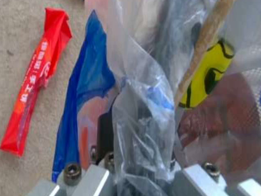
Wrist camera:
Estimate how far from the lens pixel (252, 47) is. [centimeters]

It's 18.8 centimeters away.

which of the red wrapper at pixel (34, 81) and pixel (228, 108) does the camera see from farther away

I'd go with the red wrapper at pixel (34, 81).

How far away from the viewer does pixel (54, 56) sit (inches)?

About 15.2 inches.

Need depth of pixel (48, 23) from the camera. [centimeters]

Its depth is about 40.1 centimeters.

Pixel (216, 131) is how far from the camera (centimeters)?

Its depth is about 22.2 centimeters.

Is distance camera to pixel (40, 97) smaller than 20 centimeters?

No.

